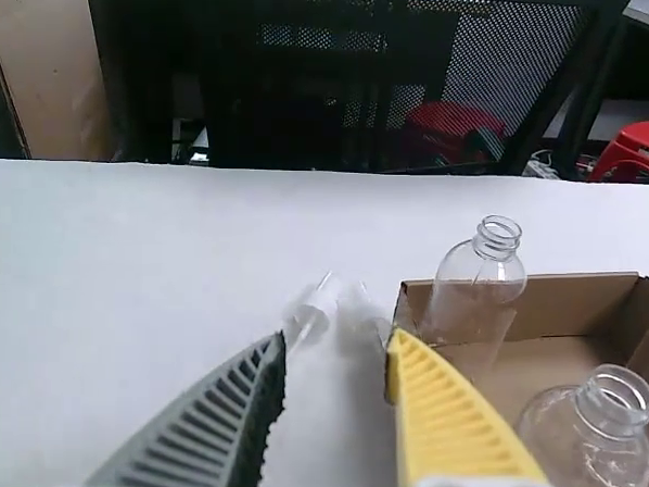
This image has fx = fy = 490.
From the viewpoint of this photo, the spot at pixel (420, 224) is 45 cm away.
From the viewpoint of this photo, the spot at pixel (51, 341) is 31 cm away.
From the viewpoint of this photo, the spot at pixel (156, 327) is 33 cm away.
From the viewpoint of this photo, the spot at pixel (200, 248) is 40 cm away.
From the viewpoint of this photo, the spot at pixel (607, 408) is 23 cm away.
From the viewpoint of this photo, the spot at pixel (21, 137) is 113 cm away.
